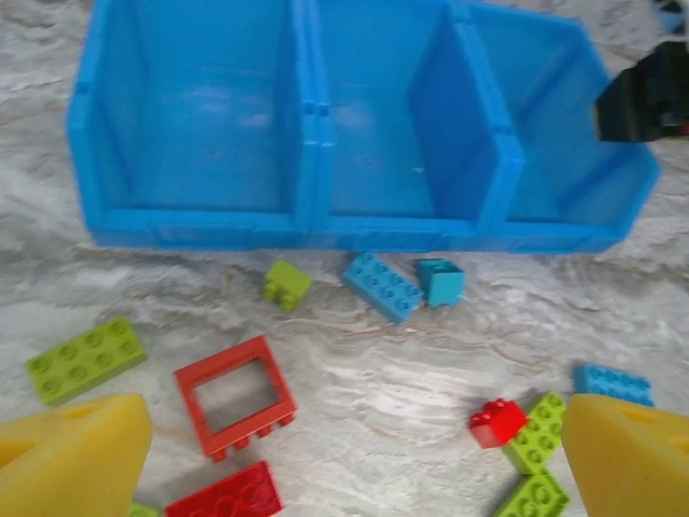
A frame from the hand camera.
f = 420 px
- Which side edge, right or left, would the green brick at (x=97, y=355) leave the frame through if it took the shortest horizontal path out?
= left
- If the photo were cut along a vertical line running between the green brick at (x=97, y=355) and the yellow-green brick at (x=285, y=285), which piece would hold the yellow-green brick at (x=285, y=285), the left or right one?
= right
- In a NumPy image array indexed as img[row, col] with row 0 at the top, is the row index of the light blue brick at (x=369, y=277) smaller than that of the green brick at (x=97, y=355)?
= yes
